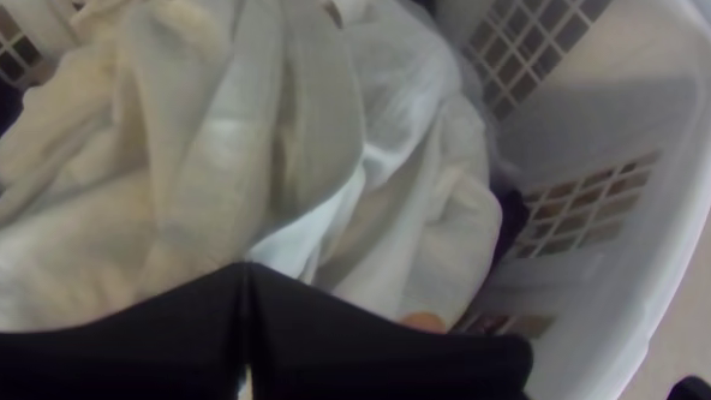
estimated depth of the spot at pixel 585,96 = 29 centimetres
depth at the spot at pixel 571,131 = 31 centimetres
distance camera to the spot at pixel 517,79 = 36 centimetres
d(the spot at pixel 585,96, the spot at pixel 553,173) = 7 centimetres
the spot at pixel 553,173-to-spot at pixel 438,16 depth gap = 6 centimetres
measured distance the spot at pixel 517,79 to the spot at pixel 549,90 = 4 centimetres
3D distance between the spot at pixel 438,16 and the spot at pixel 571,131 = 18 centimetres
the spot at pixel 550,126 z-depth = 34 centimetres
